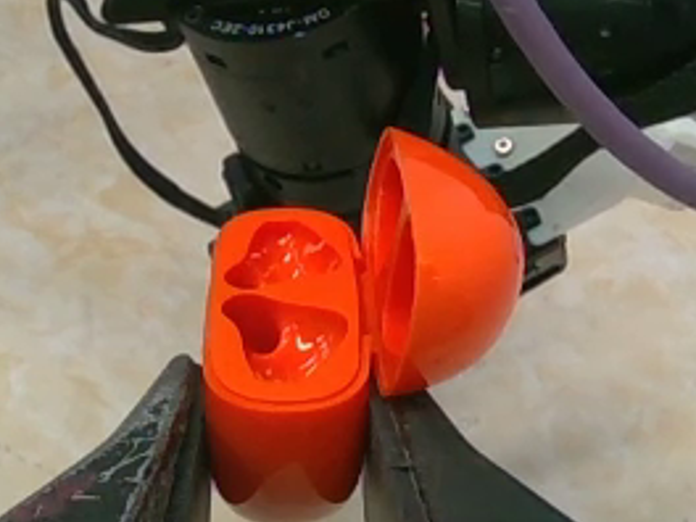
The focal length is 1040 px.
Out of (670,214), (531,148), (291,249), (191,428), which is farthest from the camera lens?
(670,214)

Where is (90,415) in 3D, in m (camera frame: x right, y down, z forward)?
(-0.094, 0.057, 0.379)

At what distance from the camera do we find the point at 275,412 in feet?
0.39

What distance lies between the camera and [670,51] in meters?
0.21

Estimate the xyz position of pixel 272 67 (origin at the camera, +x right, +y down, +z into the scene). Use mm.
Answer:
(-17, -43, 226)

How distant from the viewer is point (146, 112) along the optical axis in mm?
545

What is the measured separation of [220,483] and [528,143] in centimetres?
20.2

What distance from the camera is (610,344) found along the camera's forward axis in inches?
18.73

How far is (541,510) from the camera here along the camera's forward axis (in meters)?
0.09

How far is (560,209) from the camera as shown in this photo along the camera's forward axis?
0.30m

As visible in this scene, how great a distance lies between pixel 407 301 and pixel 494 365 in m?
0.33

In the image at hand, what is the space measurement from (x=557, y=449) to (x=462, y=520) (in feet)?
1.11

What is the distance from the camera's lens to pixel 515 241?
0.419ft

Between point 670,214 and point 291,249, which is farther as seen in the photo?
point 670,214

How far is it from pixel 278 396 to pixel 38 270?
1.109ft

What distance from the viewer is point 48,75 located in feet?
1.81

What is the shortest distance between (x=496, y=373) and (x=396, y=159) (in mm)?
318

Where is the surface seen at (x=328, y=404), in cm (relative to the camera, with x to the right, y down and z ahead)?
(-0.2, 1.6, 11.9)

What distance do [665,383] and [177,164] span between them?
0.25 metres

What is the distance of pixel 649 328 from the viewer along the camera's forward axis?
0.49m

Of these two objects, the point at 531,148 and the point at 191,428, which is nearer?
the point at 191,428

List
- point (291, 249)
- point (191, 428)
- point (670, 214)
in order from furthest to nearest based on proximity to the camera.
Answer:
point (670, 214) → point (291, 249) → point (191, 428)

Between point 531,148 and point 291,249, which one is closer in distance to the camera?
point 291,249
